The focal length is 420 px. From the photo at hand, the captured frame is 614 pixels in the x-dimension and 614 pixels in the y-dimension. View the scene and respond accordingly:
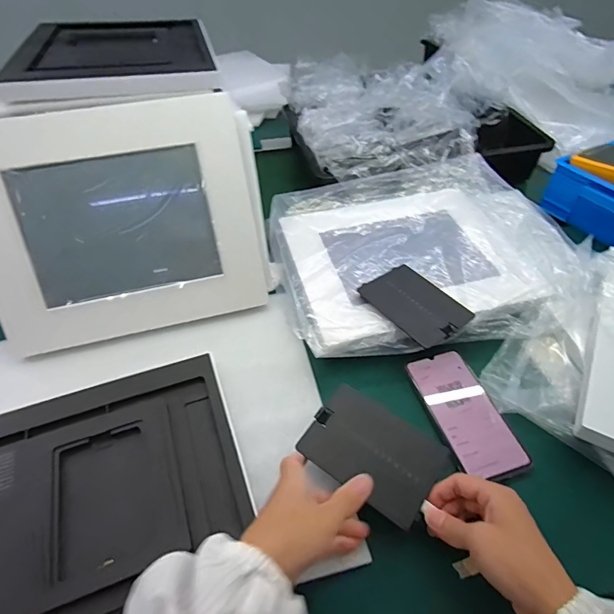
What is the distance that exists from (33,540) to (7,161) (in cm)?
36.5

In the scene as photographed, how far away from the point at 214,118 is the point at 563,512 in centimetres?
56.5

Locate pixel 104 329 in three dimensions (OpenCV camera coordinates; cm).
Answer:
(-24.6, 2.8, 50.5)

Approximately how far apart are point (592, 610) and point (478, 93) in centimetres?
79.0

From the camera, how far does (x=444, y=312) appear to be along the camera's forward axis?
1.590ft

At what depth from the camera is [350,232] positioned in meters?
0.604

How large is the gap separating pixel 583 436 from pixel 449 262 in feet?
0.830

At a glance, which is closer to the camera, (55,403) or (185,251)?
(55,403)

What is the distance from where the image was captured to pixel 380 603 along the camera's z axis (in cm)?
34.4

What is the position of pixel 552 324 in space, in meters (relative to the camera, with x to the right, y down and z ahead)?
(0.287, 0.020, 0.487)

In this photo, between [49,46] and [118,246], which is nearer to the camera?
[118,246]

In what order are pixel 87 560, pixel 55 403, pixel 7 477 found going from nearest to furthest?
pixel 87 560, pixel 7 477, pixel 55 403

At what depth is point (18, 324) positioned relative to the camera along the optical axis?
0.482 metres

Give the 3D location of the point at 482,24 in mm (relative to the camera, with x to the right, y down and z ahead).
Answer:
(355, -573, 845)

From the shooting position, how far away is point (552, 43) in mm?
778

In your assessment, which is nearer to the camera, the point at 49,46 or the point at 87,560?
the point at 87,560

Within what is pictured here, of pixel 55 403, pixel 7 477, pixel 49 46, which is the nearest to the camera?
pixel 7 477

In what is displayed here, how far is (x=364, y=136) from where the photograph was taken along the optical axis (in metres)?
0.711

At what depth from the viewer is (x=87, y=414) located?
0.422 metres

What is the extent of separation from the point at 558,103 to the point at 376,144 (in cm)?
48.7

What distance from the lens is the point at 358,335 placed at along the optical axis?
0.464 meters

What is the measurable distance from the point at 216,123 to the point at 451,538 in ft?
1.534

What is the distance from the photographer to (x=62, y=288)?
1.585ft
